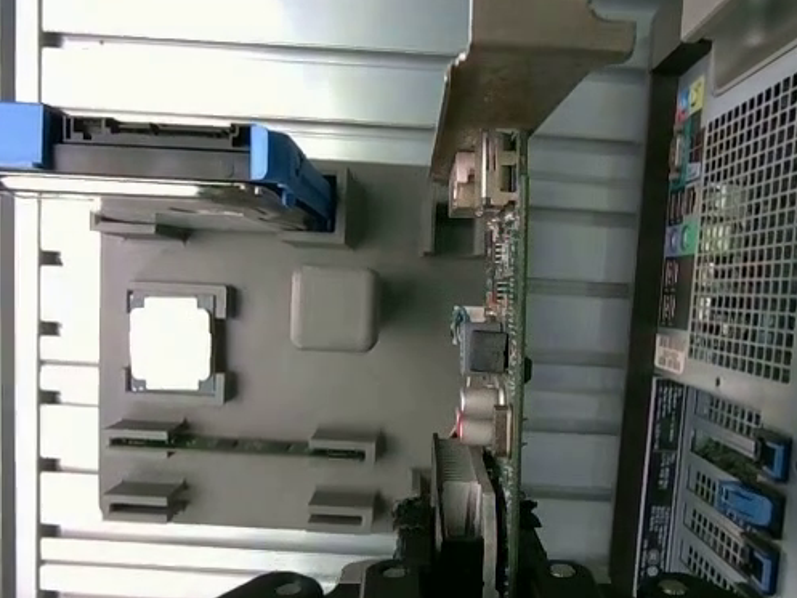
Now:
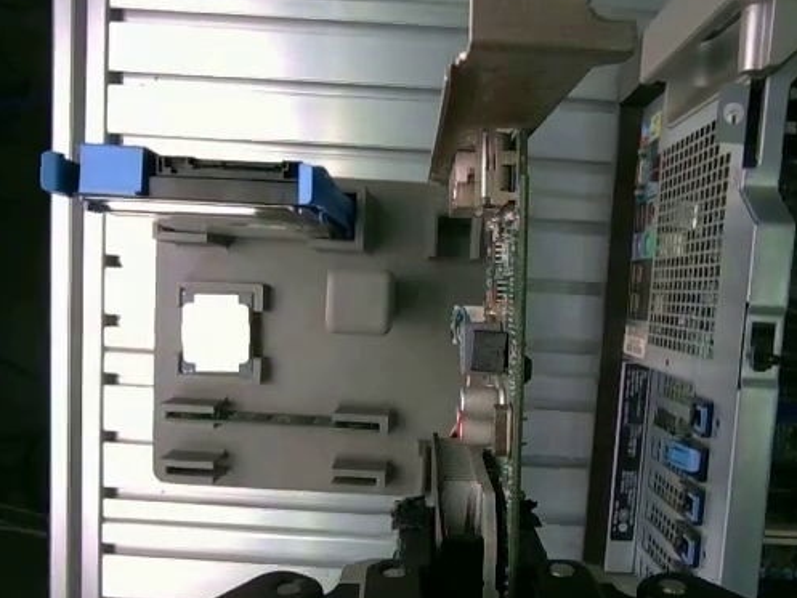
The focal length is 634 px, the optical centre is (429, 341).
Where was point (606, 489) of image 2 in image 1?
[633, 526]
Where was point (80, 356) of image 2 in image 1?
[12, 370]
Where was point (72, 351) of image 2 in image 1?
[3, 365]
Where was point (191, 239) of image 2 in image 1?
[139, 231]
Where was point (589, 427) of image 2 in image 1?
[613, 452]
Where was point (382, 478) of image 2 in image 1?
[369, 515]
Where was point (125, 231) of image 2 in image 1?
[63, 222]
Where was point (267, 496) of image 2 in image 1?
[233, 534]
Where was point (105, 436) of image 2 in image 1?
[42, 465]
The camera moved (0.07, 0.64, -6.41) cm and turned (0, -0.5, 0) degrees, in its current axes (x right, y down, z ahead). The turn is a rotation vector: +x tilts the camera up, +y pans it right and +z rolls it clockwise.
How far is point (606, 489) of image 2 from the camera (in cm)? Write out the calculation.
Match in image 1: (633, 526)
Lens distortion: small
Corrected for the turn = (633, 526) rotated by (0, 0.5, 0) degrees = (639, 527)
Parallax in y = 527 - 489 = 38 px
Pixels from centre = 527 - 341 = 186 px
Depth = (focal length · move down - pixels from centre · move ahead) / parallax = (634 · 0.64 - 186 · (-6.41)) / 38 = (405.76 - (-1192.26)) / 38 = 1598.02 / 38 = 42.1 cm
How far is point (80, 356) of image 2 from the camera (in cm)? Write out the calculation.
Match in image 1: (12, 370)
Lens distortion: small
Corrected for the turn = (12, 370) rotated by (0, 0.5, 0) degrees = (20, 370)
Parallax in x = 20 - 80 = -60 px
Pixels from centre = 20 - 429 = -409 px
Depth = (focal length · move right - pixels from centre · move ahead) / parallax = (634 · 0.07 - (-409) · (-6.41)) / (-60) = (44.38 - 2621.69) / (-60) = -2577.31 / (-60) = 43.0 cm
